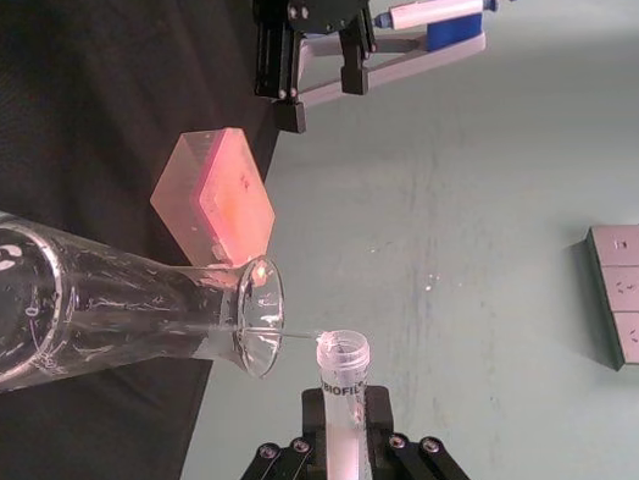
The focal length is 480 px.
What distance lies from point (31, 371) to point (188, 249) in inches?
9.02

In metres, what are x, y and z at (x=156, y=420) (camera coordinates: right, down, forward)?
(-0.126, 0.140, 0.373)

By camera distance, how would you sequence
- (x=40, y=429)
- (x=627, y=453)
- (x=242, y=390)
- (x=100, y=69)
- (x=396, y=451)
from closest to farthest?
(x=396, y=451)
(x=40, y=429)
(x=100, y=69)
(x=627, y=453)
(x=242, y=390)

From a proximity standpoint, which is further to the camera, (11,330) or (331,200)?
(331,200)

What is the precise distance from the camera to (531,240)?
0.879 m

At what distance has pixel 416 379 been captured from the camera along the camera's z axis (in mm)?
770

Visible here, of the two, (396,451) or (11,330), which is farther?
(11,330)

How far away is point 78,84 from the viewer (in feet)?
0.967

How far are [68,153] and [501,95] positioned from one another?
1048 mm

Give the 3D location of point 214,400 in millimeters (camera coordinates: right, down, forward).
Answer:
(-178, 270, 815)

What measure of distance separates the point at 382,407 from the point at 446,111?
3.489ft

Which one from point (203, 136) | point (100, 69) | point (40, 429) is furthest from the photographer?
point (203, 136)

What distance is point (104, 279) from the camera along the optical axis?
0.182m

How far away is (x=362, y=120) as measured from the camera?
115.0 cm

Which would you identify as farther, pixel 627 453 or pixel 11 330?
pixel 627 453

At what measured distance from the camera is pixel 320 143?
1.134 metres

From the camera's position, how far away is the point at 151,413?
1.206 feet

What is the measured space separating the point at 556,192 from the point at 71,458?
2.996 feet

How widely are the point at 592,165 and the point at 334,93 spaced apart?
0.632 m

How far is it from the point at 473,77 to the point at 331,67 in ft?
1.263

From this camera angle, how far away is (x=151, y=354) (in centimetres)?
18.3

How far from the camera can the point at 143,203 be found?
358 millimetres

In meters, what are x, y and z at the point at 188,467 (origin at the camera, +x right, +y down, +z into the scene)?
(-0.206, 0.357, 0.758)
